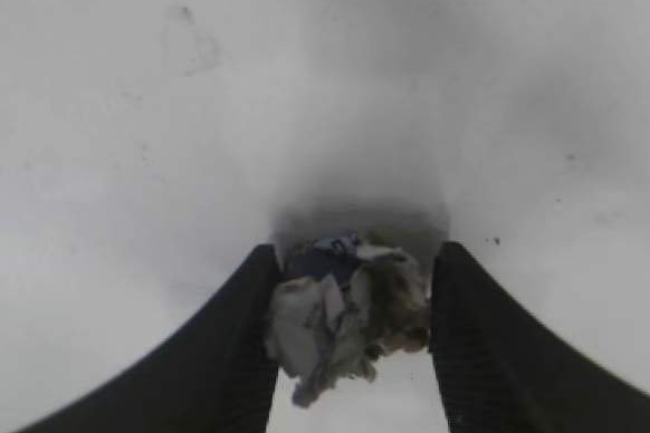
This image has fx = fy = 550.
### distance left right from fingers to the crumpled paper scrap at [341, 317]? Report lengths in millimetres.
left: 3mm

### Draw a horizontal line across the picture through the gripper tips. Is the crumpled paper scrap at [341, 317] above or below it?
below

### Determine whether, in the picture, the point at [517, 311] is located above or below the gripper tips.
below

